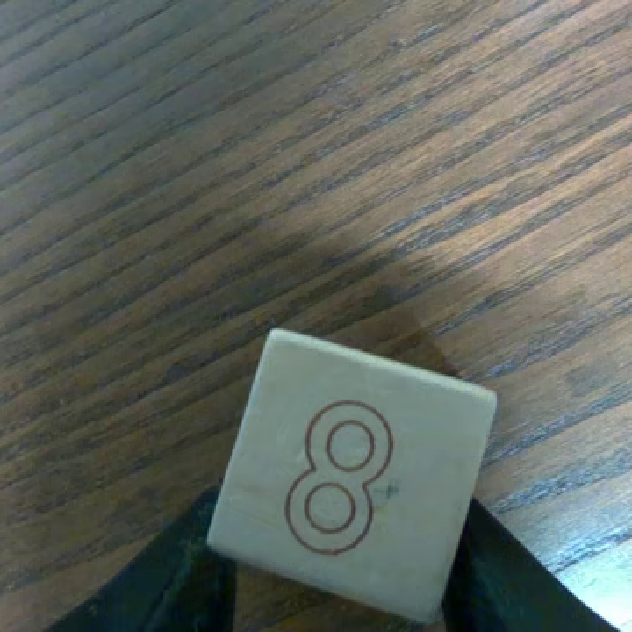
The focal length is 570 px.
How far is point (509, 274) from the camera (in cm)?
10.3
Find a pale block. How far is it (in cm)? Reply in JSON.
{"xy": [350, 481], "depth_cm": 6.8}
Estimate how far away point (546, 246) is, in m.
0.103
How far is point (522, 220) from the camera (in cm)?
10.4
